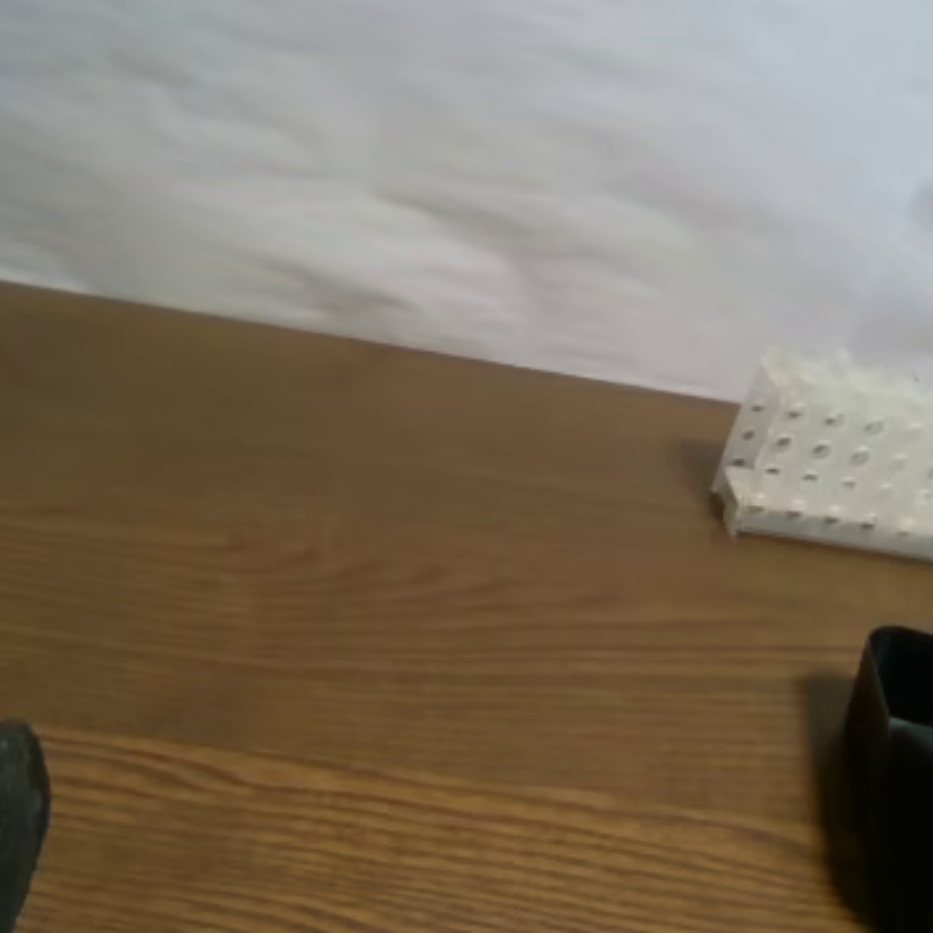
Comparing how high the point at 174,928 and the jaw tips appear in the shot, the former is lower.
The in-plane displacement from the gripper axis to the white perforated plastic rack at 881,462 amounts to 212 millimetres right and 133 millimetres down.
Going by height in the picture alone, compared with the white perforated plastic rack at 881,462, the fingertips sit lower.
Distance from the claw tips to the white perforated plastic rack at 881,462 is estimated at 437 millimetres.
